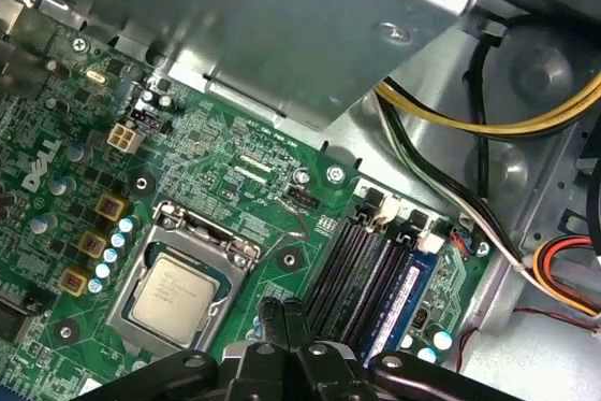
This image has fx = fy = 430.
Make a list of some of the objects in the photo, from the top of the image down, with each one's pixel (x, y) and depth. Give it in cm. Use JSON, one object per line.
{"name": "black cable", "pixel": [472, 79], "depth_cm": 20.3}
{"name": "silver CPU processor", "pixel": [189, 270], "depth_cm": 18.7}
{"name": "blue RAM module", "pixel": [398, 308], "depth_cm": 16.7}

